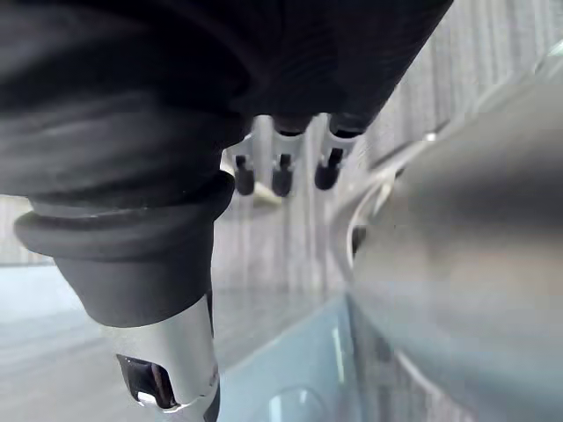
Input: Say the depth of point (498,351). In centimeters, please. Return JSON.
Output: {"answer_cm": 14.5}
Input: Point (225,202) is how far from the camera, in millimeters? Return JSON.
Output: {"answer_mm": 67}
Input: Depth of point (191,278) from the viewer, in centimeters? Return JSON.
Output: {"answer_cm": 6.4}
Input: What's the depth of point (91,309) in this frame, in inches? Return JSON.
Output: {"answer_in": 2.3}
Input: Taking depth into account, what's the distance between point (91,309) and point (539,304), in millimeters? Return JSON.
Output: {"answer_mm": 184}
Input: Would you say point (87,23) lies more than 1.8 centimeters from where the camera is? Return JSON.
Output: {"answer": true}
